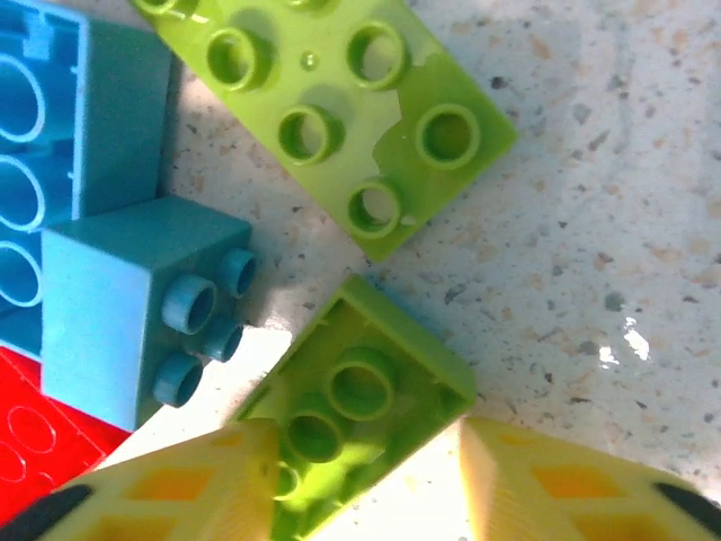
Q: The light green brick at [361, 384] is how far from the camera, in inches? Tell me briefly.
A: Roughly 3.4 inches.
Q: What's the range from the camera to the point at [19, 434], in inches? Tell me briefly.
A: About 3.9 inches.
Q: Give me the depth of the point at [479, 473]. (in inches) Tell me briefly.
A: Depth: 3.0 inches.
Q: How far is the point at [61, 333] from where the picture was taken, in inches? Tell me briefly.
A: About 2.8 inches from the camera.
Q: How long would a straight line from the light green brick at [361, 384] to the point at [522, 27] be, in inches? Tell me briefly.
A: About 2.7 inches.
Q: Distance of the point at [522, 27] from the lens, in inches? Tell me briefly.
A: That's 2.7 inches.
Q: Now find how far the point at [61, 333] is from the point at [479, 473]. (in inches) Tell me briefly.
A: It comes to 2.9 inches.
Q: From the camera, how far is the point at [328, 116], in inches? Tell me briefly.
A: I'd say 2.7 inches.
